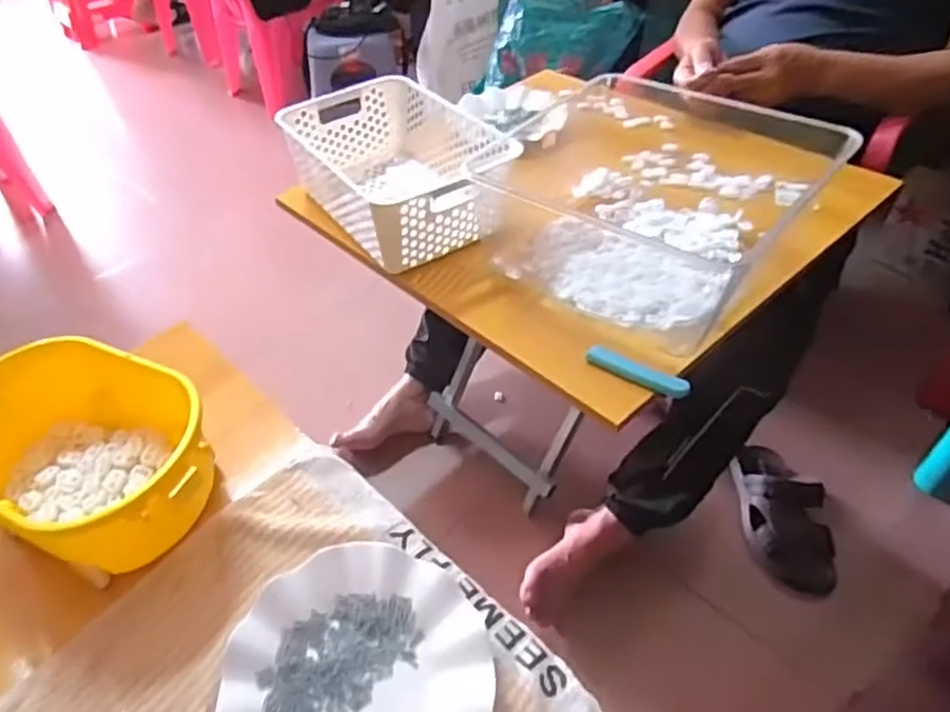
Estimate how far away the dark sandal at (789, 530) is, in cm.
105.1
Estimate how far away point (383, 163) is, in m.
0.829
